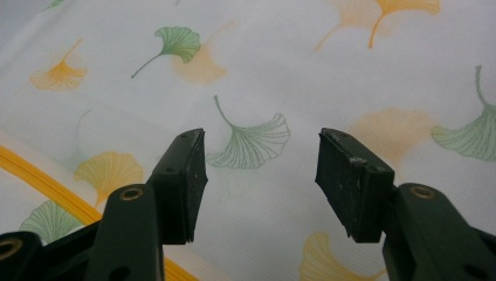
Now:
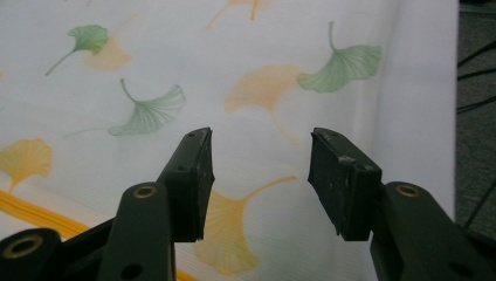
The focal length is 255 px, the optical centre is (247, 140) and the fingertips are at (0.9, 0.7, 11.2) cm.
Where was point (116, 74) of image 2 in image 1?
[209, 89]
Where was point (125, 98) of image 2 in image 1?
[220, 120]
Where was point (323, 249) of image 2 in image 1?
out of view
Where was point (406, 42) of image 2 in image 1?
out of view
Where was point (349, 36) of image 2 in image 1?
out of view
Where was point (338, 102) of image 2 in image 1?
[491, 173]
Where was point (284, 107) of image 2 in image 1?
[415, 165]
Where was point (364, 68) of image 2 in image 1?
out of view
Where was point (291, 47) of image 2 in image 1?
[423, 90]
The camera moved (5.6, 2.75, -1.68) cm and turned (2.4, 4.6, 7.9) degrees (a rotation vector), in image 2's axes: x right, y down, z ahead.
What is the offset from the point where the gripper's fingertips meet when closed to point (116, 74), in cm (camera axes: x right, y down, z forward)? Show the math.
Match in image 1: (209, 89)
Lens distortion: small
Without the rotation = (209, 89) rotated by (-2.4, -4.6, -7.9) degrees = (182, 106)
Parallax in x = 182 − 116 = 66 px
Pixels from centre = 182 − 247 = -65 px
Depth = (focal length × move right − pixels from centre × move ahead) ÷ parallax = (255 × 5.6 − (-65) × (-1.68)) ÷ 66 = (1428 − 109.2) ÷ 66 = 1318.8 ÷ 66 = 20.0 cm
Right of the camera = (x − centre x) × depth ÷ focal length = (116 − 247) × 20.0 ÷ 255 = -10.3 cm
Down from the camera = (y − centre y) × depth ÷ focal length = (74 − 140) × 20.0 ÷ 255 = -5.2 cm
Offset = (right, down, depth) − fingertips = (-10.3, -5.2, 20.0) − (0.9, 0.7, 11.2) = (-11.2, -5.9, 8.8) cm
If I closed now, would that point be between the fingertips? no
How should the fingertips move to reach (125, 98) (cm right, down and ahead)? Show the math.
Match in image 1: (220, 120)
Lens distortion: small
Without the rotation = (220, 120) rotated by (-2.4, -4.6, -7.9) degrees = (197, 136)
Parallax in x = 197 − 125 = 72 px
Pixels from centre = 197 − 247 = -50 px
Depth = (focal length × move right − pixels from centre × move ahead) ÷ parallax = (255 × 5.6 − (-50) × (-1.68)) ÷ 72 = (1428 − 84) ÷ 72 = 1344 ÷ 72 = 18.7 cm
Right of the camera = (x − centre x) × depth ÷ focal length = (125 − 247) × 18.7 ÷ 255 = -8.9 cm
Down from the camera = (y − centre y) × depth ÷ focal length = (98 − 140) × 18.7 ÷ 255 = -3.1 cm
Offset = (right, down, depth) − fingertips = (-8.9, -3.1, 18.7) − (0.9, 0.7, 11.2) = (-9.8, -3.8, 7.5) cm
If I closed now, would that point be between the fingertips? no
